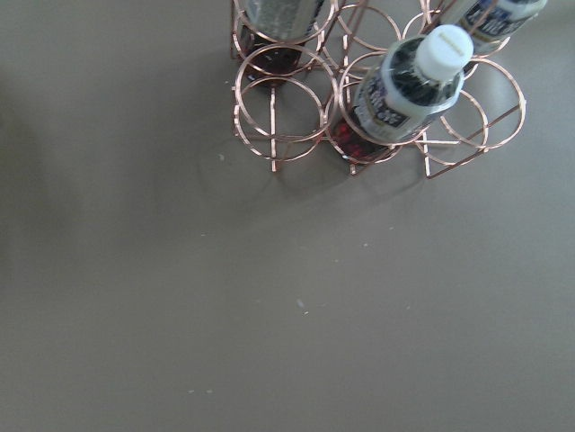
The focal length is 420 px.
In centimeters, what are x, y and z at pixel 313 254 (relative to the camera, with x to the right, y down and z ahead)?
(2.7, 3.8, 44.7)

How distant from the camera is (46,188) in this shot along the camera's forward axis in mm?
418

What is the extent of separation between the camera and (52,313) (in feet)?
1.32

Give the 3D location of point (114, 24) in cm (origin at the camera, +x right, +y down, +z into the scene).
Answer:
(-18.9, -21.1, 45.4)

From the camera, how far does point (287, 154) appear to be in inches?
18.11

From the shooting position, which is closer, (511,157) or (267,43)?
(267,43)

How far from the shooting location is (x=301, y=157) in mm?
462

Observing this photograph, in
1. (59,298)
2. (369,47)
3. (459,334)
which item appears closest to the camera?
(59,298)

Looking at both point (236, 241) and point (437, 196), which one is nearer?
point (236, 241)

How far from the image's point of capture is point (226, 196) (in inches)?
17.45

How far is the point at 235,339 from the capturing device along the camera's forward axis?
42.2cm

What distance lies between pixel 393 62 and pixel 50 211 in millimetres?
349

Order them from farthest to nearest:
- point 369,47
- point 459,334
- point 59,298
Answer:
point 369,47 > point 459,334 > point 59,298

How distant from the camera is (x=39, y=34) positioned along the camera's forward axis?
1.444 ft

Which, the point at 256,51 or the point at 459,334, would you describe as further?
the point at 459,334

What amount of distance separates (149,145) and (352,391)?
33.2cm

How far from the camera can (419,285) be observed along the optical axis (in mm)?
460

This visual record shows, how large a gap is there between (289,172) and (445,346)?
10.00 inches

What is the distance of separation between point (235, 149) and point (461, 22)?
25.3 cm

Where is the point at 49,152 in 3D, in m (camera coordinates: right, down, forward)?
(-0.242, -0.067, 0.424)

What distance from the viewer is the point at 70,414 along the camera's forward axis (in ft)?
1.28

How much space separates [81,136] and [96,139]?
1.5 cm

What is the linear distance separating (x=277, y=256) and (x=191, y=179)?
0.12 metres
